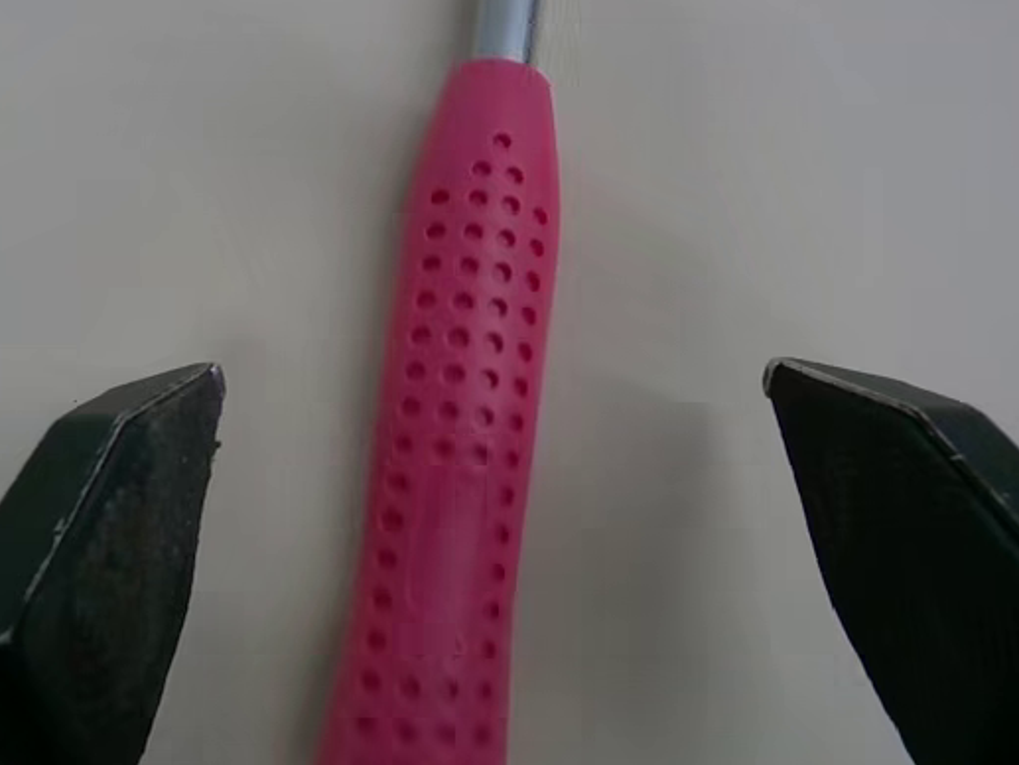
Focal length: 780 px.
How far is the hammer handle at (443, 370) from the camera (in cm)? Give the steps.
True size ≈ 2.2 cm
Edges: (382, 365), (543, 380)
Size in the image = √((543 - 382)² + (380 - 365)²) = 162 px
Depth = focal length × true size / size in the image = 780 × 2.2 / 162 = 10.6 cm
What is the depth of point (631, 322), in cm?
11.5
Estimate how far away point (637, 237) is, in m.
0.12
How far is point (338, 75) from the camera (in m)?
0.12
